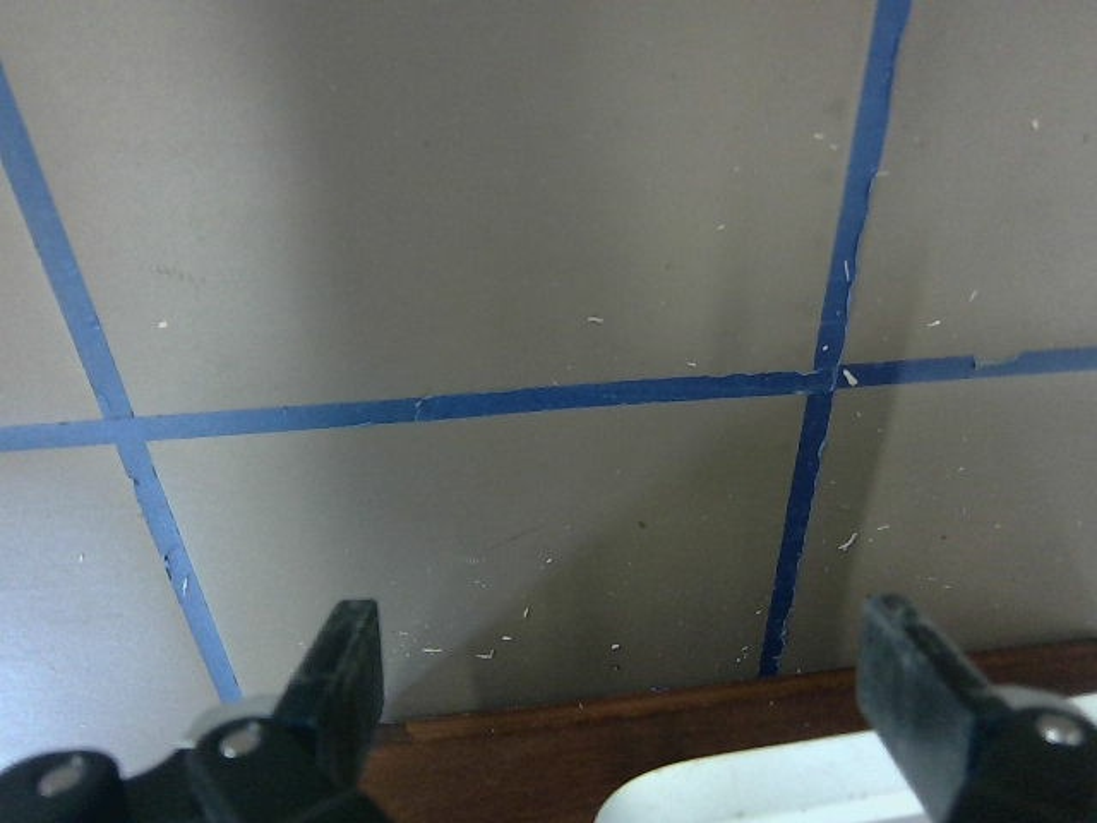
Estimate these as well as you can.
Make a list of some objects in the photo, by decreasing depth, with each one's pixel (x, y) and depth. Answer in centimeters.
brown wooden board: [557, 763]; 34.1 cm
white plastic tray: [851, 777]; 12.6 cm

